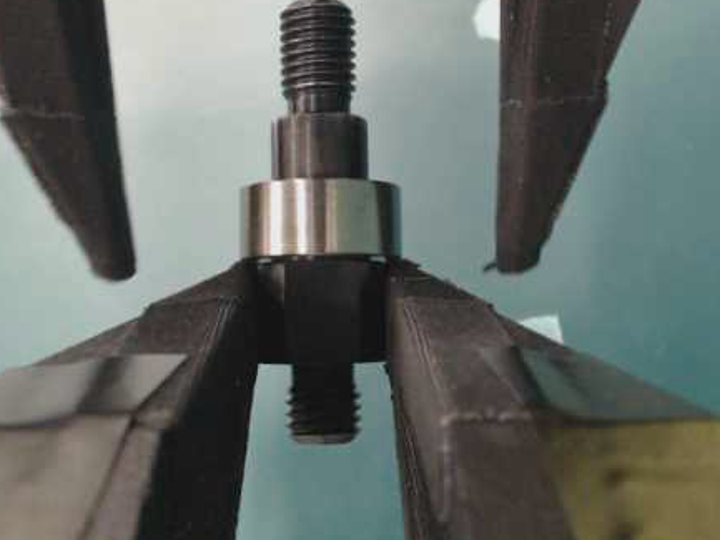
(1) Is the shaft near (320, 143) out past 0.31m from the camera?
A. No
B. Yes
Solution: A. No
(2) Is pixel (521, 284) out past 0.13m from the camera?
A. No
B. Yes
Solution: B. Yes
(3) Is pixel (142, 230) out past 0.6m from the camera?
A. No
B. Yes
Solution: A. No
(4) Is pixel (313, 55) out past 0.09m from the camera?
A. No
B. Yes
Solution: B. Yes
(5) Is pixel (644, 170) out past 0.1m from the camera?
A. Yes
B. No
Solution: A. Yes
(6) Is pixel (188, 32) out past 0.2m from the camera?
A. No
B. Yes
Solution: B. Yes
